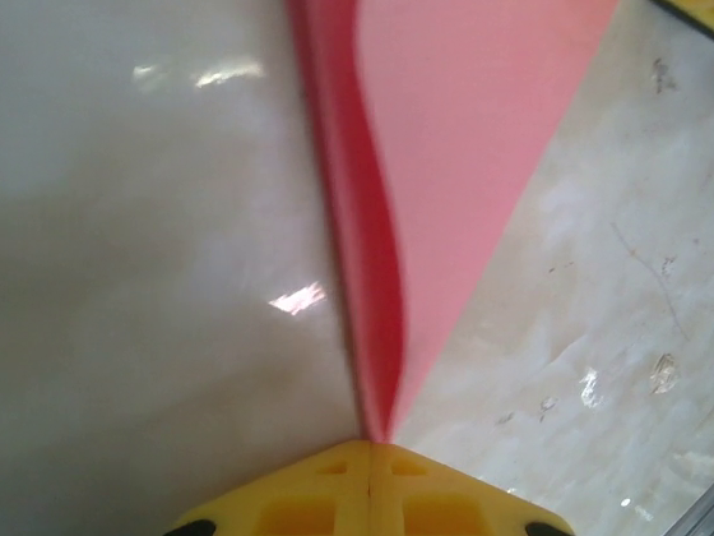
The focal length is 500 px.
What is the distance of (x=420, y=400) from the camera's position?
9.8cm

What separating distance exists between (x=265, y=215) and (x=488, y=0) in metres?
0.049

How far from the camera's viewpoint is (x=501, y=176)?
0.093 metres

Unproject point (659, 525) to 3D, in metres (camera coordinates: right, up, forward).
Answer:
(0.132, -0.112, 0.210)

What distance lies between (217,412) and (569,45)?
0.089 metres

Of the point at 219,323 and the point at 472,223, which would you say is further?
the point at 472,223

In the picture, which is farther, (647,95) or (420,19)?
(647,95)

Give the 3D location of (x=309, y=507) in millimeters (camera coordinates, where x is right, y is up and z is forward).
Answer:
(-7, -34, 70)

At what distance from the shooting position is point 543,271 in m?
0.109

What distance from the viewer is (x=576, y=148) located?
10.3cm

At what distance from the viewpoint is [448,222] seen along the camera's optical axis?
8.9 centimetres

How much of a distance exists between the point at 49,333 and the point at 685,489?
258 millimetres

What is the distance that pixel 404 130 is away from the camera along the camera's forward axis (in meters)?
0.078

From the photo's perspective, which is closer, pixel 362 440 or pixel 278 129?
pixel 278 129

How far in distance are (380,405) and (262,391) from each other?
0.023 meters

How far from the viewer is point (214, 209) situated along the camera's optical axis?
6.6cm

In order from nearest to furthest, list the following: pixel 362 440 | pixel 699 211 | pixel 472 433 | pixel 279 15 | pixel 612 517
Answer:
pixel 279 15, pixel 362 440, pixel 472 433, pixel 699 211, pixel 612 517

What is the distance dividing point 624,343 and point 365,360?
0.304ft

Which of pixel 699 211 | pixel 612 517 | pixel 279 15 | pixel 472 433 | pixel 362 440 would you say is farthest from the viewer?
pixel 612 517

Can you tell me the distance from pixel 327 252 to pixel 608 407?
115mm

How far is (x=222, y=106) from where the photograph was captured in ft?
0.206

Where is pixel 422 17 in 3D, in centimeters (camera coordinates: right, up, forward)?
(1.0, 3.7, 7.4)

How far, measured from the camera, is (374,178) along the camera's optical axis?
7.7cm
